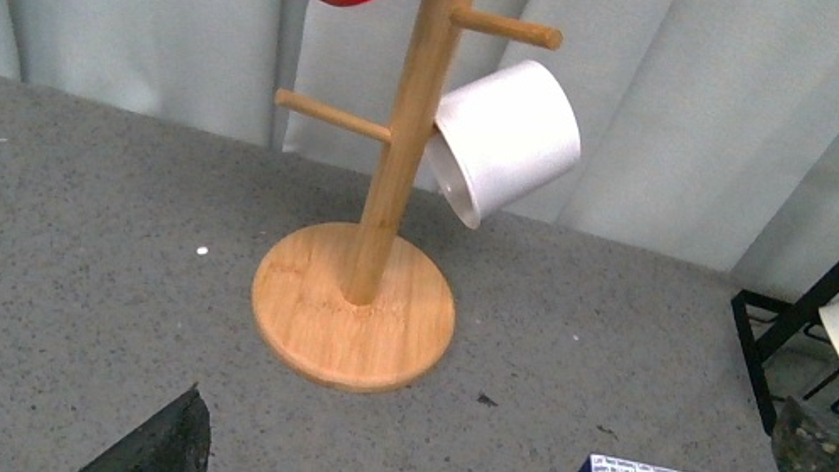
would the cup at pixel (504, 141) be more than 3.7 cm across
Yep
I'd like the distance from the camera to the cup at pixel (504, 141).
33.2 cm
